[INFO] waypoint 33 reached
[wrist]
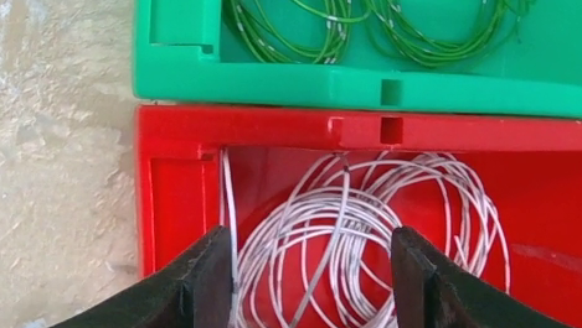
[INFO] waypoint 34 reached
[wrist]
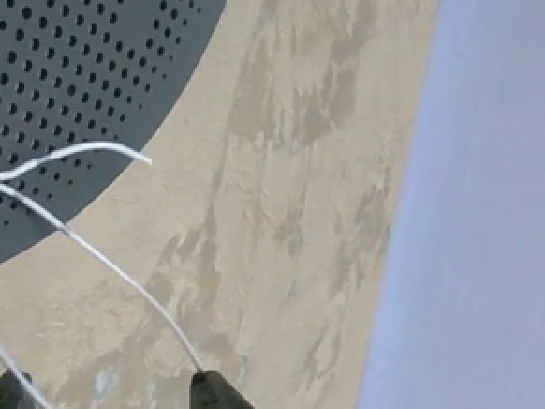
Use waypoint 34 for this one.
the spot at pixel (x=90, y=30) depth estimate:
17.6 centimetres.
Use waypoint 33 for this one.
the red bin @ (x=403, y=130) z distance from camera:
13.9 centimetres.
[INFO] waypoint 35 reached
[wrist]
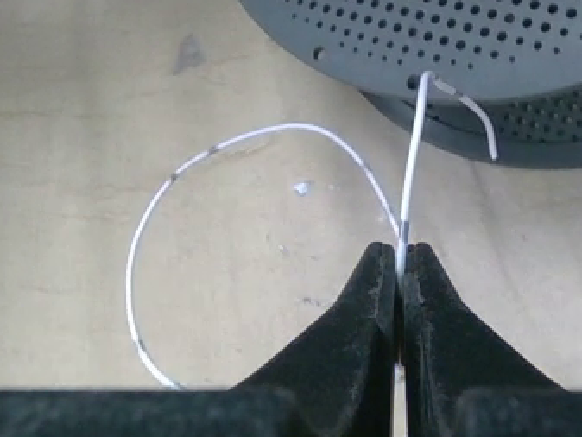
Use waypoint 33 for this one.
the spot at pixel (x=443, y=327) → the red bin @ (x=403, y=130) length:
6.4 centimetres.
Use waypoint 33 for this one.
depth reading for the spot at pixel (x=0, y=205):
17.6 centimetres.
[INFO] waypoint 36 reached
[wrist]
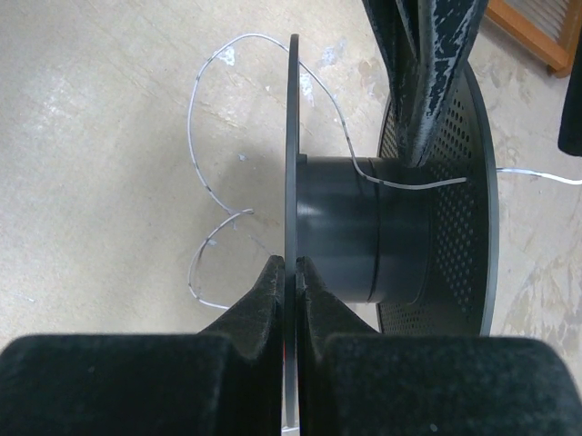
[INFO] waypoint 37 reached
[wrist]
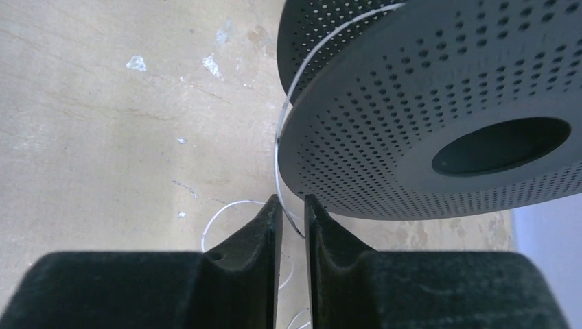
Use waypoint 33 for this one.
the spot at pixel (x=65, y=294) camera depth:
18.6 centimetres.
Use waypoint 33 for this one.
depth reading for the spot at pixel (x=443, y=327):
8.6 centimetres.
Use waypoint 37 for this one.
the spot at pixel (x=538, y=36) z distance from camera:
7.6 centimetres.
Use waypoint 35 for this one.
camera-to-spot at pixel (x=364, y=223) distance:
25.6 centimetres.
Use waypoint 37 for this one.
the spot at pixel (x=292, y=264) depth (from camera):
31.1 centimetres.
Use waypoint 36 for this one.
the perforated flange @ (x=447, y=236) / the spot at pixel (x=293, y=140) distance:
7.2 centimetres.
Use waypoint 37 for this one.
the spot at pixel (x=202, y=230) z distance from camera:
28.3 centimetres.
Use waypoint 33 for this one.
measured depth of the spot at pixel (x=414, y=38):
22.6 centimetres.
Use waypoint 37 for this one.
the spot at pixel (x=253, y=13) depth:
34.1 centimetres.
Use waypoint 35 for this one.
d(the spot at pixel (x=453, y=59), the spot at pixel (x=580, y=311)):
8.7 centimetres.
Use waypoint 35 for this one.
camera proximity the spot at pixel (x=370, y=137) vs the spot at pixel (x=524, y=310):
The spot at pixel (x=524, y=310).
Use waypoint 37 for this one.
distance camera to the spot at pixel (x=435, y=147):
12.1 centimetres.
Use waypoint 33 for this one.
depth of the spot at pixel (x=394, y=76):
13.8 centimetres.
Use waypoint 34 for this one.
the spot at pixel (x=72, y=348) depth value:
29.3 centimetres.
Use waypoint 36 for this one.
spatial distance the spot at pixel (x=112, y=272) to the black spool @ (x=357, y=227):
18.7 centimetres.
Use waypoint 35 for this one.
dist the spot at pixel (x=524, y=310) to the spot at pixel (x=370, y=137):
8.1 centimetres.
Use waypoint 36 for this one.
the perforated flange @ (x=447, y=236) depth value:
15.2 centimetres.
